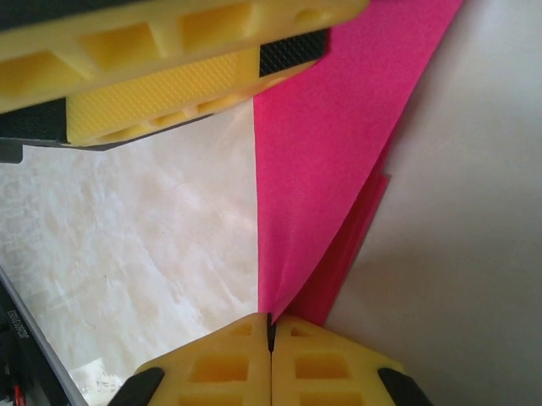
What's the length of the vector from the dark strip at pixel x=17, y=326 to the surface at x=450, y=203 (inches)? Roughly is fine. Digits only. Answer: 14
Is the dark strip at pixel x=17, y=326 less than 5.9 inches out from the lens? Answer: nope
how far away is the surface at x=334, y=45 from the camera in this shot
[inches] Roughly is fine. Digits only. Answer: 3
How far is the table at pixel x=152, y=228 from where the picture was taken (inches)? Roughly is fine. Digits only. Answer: 5
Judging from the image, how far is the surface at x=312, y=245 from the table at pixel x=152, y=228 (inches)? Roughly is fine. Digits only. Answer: 3
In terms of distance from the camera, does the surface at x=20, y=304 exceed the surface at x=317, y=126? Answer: yep
